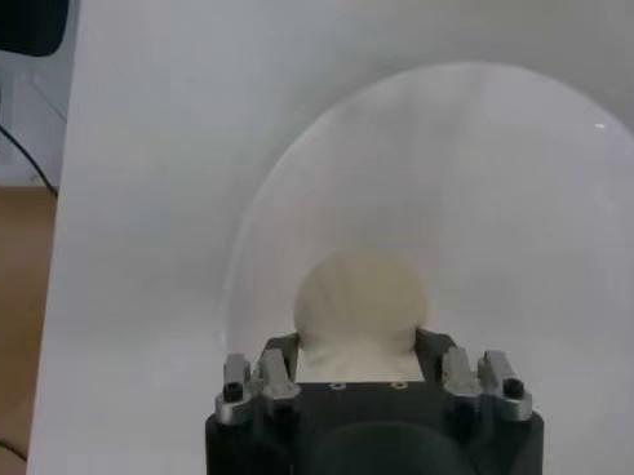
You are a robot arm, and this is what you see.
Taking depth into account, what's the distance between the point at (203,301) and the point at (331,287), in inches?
3.4
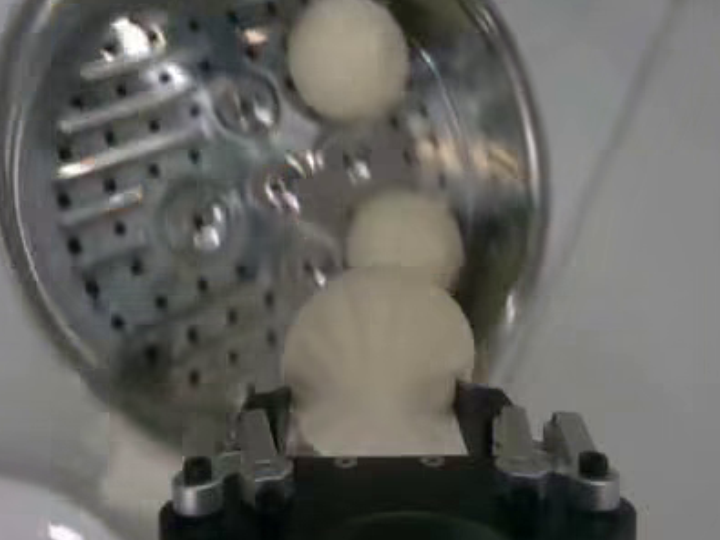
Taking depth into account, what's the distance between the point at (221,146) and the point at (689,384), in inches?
15.9
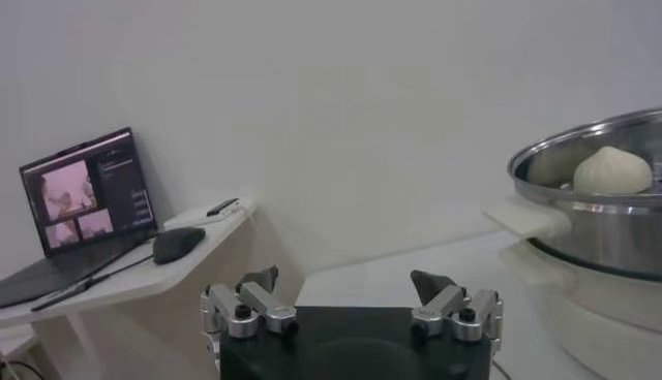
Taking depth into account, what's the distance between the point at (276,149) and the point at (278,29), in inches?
9.7
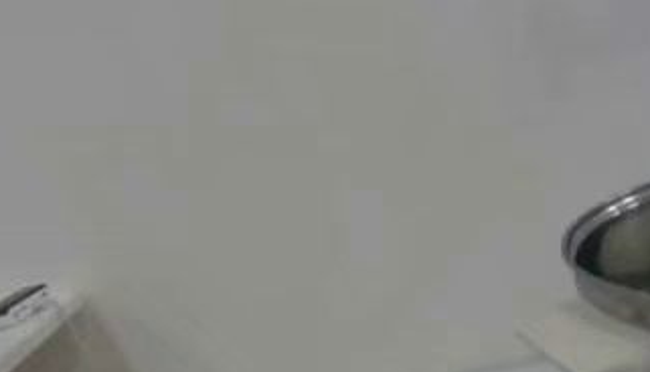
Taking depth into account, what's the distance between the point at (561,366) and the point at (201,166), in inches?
18.9
